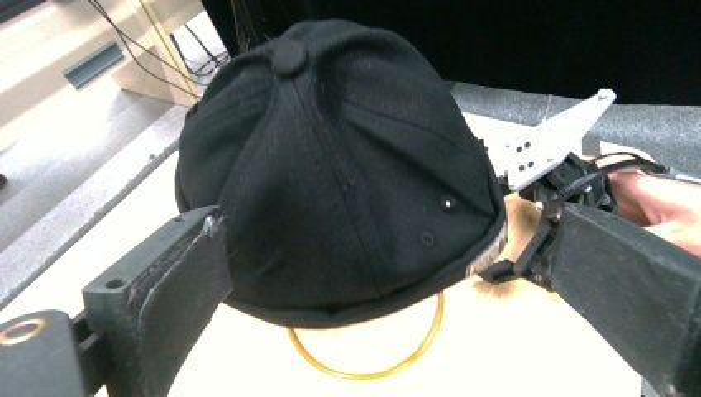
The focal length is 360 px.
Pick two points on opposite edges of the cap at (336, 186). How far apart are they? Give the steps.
Real span ≈ 13.9 cm
Edge pixels: (264, 45), (398, 308)
Apparent span = √((398 − 264)² + (308 − 45)²) = 295 px
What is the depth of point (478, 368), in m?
0.30
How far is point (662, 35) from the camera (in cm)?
96.4
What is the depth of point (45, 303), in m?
0.41
